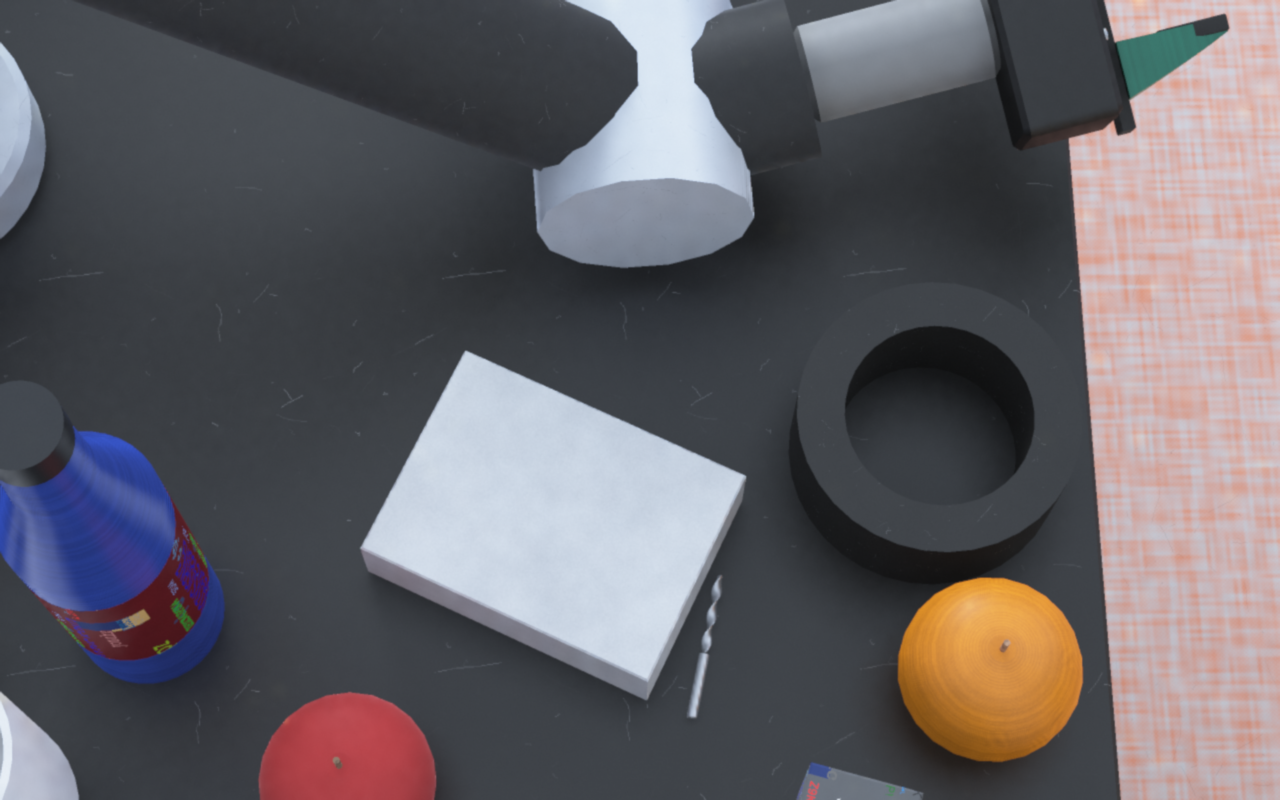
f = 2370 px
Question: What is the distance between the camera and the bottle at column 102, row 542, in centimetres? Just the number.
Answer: 80.8

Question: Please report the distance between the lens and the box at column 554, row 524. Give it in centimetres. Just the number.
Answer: 94.2

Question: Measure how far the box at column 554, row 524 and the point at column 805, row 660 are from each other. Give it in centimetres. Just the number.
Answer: 11.7

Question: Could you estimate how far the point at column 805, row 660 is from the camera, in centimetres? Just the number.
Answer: 96.0

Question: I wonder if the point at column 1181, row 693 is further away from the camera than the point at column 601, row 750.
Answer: yes

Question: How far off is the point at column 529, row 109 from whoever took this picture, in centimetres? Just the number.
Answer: 91.2

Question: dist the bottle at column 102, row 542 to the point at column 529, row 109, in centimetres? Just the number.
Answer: 23.8

